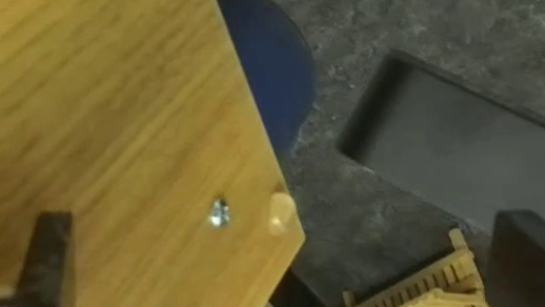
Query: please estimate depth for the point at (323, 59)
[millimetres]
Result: That's 1948 millimetres.
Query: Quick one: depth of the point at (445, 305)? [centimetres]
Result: Roughly 199.5 centimetres from the viewpoint.
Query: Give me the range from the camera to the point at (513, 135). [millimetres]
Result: The depth is 222 millimetres.
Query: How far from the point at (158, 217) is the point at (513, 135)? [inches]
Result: My estimate is 3.9 inches.
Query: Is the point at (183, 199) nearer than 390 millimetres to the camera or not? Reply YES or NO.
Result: YES
